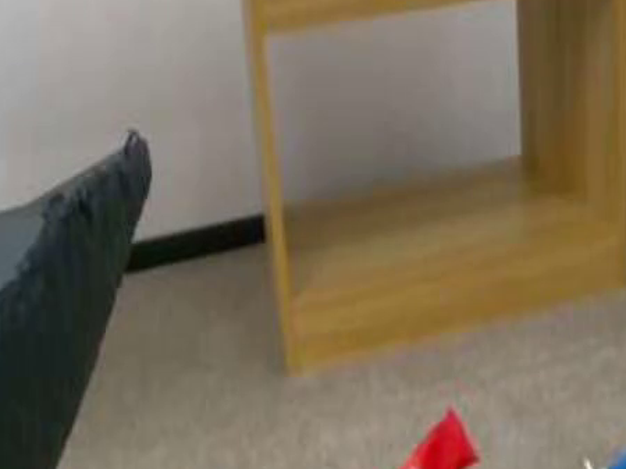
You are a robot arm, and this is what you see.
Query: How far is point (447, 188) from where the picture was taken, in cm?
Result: 133.5 centimetres.
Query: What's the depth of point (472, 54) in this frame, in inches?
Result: The depth is 58.7 inches.
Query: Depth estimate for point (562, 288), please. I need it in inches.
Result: 42.9 inches from the camera.
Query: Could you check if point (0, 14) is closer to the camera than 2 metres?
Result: yes
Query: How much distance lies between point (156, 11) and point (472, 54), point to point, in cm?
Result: My estimate is 69.2 centimetres.
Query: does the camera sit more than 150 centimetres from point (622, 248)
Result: no
